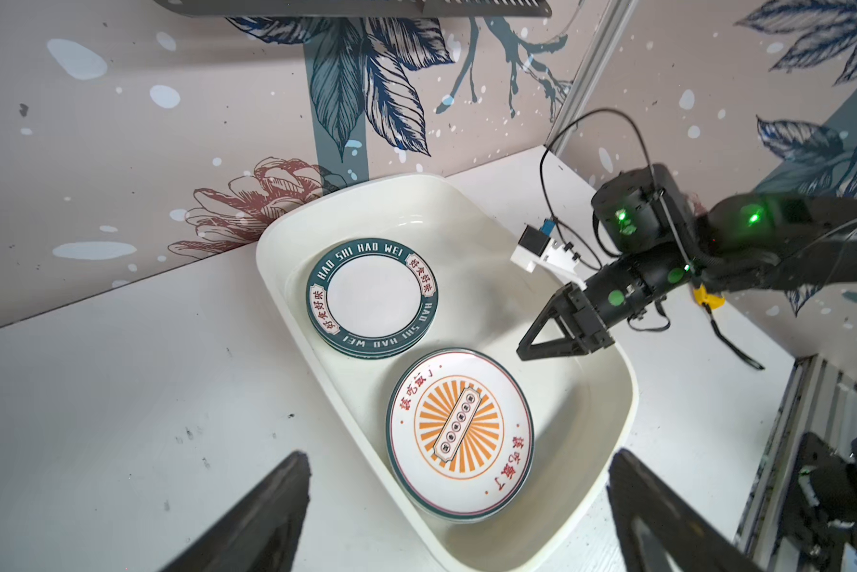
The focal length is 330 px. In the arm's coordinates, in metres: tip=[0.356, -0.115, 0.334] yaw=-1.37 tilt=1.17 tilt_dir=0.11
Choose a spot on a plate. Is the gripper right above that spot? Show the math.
Plate: at (372, 290)
Where the gripper would land: (394, 538)
Gap right in the picture ≈ -0.066 m
Gap up in the picture ≈ 0.271 m
Picture right, in the arm's axes = (cos(yaw), sin(yaw)) = (cos(-1.37), sin(-1.37)) = (0.199, -0.980)
Picture up, in the arm's axes = (-sin(yaw), cos(yaw)) = (0.980, 0.199)
Move = gap right × picture right + gap up × picture up = -0.066 × (0.199, -0.980) + 0.271 × (0.980, 0.199) = (0.252, 0.119) m
Target = tip + move = (0.356, -0.115) + (0.252, 0.119) = (0.608, 0.004) m
Length of the move = √(0.252² + 0.119²) = 0.279 m
Lined up (within 0.02 m)? 0.279 ≥ 0.02, so no
